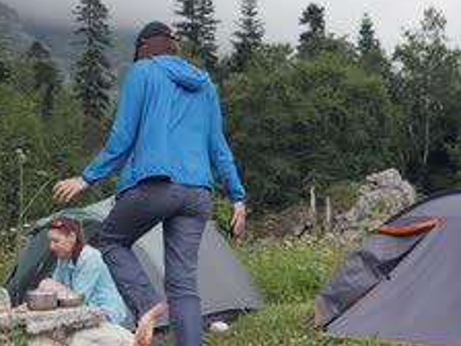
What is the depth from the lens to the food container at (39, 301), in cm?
610.2
